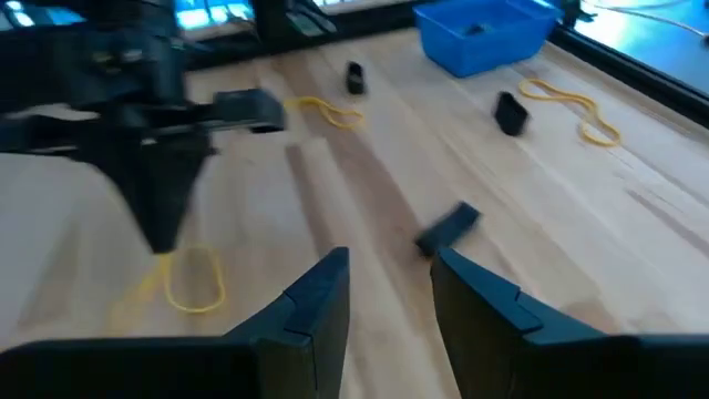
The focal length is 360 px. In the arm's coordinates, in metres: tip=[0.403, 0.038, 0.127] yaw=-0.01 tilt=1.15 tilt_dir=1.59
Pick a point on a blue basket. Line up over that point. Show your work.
Blue basket: at (466, 59)
Where the gripper would land: below the picture
Error right in the picture ≈ 0.108 m
Error up in the picture ≈ 0.359 m
Picture right, in the arm's axes = (cos(yaw), sin(yaw)) = (cos(-0.01), sin(-0.01)) = (1.000, -0.010)
Picture up, in the arm's axes = (-sin(yaw), cos(yaw)) = (0.010, 1.000)
Move = error right * picture right + error up * picture up = 0.108 * (1.000, -0.010) + 0.359 * (0.010, 1.000) = (0.112, 0.358) m
Target = tip + move = (0.403, 0.038) + (0.112, 0.358) = (0.515, 0.396) m
Length of the move = sqrt(0.112^2 + 0.358^2) = 0.375 m
Already lined up (within 0.02 m)? 0.375 >= 0.02, so no
